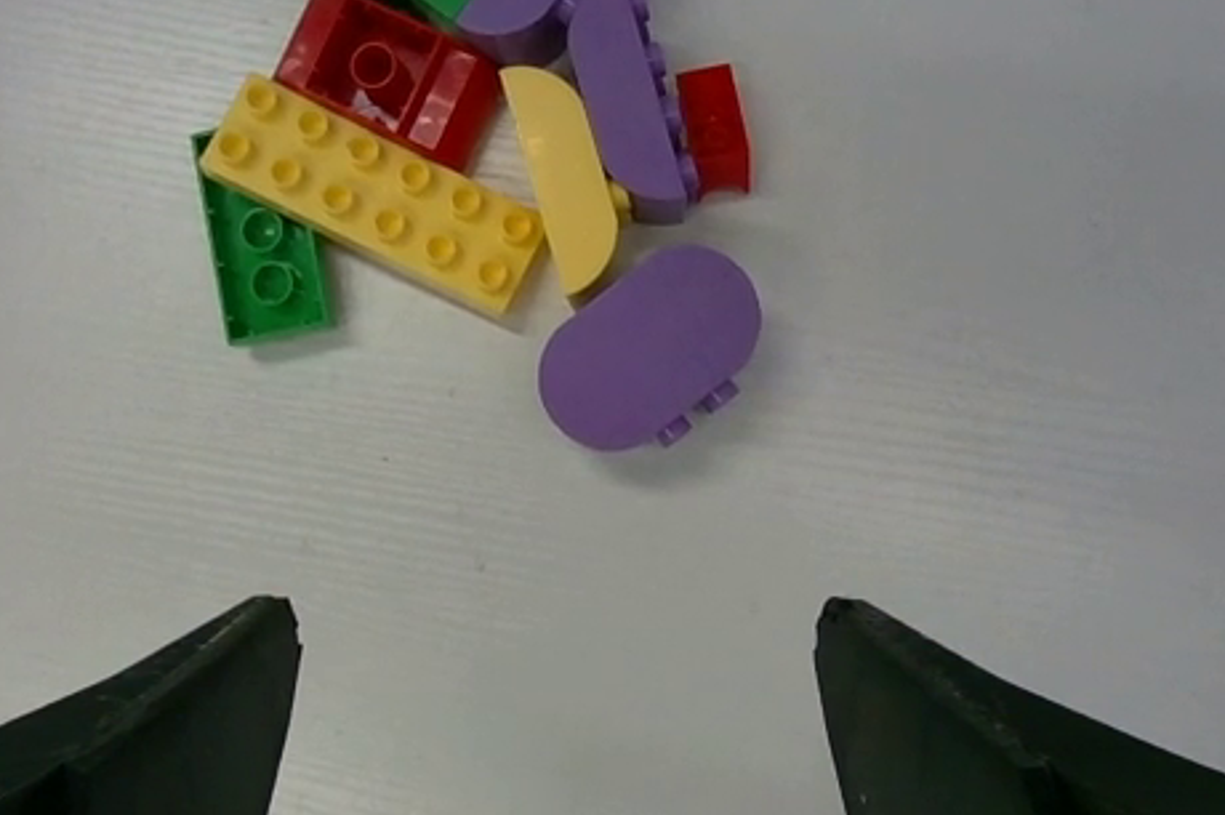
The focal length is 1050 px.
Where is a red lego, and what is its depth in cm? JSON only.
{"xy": [366, 59], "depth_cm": 29.4}
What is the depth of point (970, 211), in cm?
29.5
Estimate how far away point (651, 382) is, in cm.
27.6
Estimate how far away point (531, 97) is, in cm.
27.8
